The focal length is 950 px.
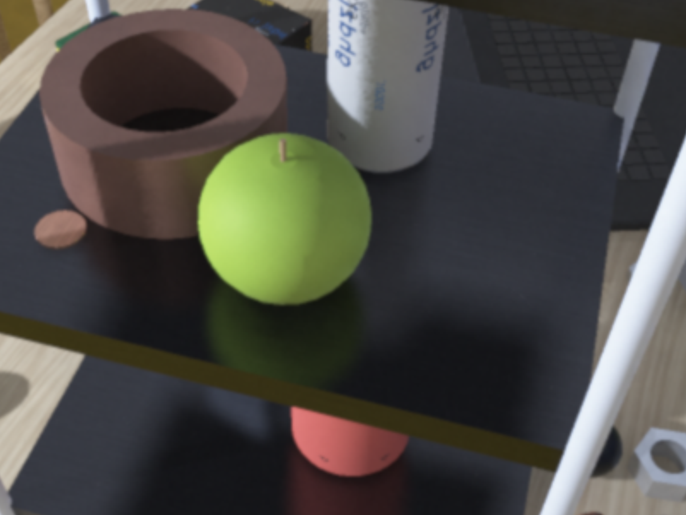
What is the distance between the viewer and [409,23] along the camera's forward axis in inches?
15.85

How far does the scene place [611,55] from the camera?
887mm

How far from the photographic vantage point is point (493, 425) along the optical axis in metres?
0.37

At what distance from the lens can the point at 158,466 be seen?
23.04 inches

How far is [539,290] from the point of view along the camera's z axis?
422 millimetres
